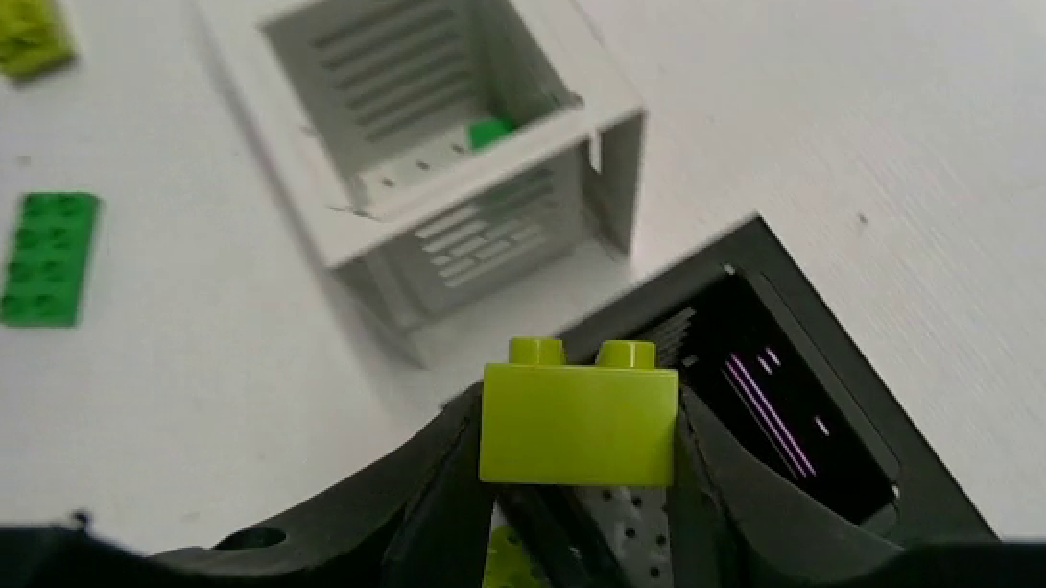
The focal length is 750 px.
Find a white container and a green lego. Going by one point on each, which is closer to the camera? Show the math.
White container: pixel (425, 25), depth ~ 27.6 cm
Green lego: pixel (561, 423), depth ~ 12.3 cm
Compare the depths: 12.3 < 27.6
Closer to the camera: green lego
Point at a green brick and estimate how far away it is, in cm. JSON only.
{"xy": [35, 45], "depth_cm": 36.4}
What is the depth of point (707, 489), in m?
0.094
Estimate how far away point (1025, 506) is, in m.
0.325
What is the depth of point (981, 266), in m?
0.356
